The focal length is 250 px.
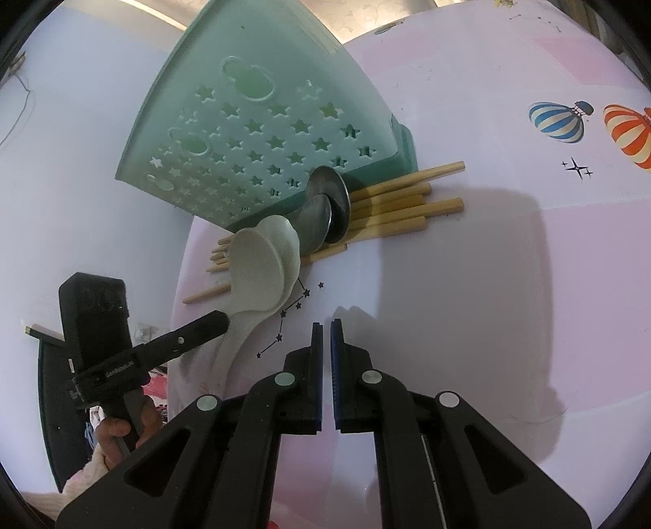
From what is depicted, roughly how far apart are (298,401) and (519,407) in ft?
0.28

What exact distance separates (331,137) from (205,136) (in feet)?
0.21

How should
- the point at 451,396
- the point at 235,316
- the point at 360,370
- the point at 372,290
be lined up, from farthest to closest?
the point at 235,316 → the point at 372,290 → the point at 360,370 → the point at 451,396

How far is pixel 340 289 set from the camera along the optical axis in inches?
5.49

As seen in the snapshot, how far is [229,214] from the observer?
186 millimetres

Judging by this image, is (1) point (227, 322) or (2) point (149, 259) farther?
(2) point (149, 259)

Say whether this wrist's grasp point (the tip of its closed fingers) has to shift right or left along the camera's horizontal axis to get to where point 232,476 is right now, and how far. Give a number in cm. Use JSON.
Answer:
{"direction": "left", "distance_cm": 2.2}

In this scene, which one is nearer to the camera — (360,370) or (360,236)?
(360,370)

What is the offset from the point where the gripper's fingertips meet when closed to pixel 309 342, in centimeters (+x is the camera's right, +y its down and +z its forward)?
(-0.9, 0.5, 1.2)

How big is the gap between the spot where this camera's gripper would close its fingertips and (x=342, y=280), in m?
0.03

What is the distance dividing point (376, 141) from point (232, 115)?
69mm

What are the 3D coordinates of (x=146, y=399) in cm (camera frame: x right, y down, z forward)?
(-16.3, 12.0, 16.7)

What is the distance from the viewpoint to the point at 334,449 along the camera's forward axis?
0.365 ft

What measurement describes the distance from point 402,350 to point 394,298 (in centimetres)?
2.5

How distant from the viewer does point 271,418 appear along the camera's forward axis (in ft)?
0.21

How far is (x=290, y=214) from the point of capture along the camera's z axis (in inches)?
6.49

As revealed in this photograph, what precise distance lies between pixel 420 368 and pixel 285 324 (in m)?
0.09

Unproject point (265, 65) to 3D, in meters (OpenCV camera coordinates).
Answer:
(-0.022, -0.076, 0.070)

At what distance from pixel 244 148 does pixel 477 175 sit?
4.80 inches

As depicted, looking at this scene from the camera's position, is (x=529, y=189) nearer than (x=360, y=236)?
Yes

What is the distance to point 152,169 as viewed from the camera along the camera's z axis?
0.13 m

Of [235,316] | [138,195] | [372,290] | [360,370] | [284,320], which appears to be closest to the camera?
[360,370]

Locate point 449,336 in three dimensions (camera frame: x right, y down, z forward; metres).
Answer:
(0.052, 0.028, 0.093)

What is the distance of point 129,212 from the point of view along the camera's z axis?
1151 millimetres

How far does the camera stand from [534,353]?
6.8 centimetres

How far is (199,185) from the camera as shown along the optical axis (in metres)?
0.15

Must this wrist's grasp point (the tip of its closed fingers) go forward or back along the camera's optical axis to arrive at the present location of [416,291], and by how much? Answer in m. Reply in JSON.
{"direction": "back", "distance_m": 0.019}
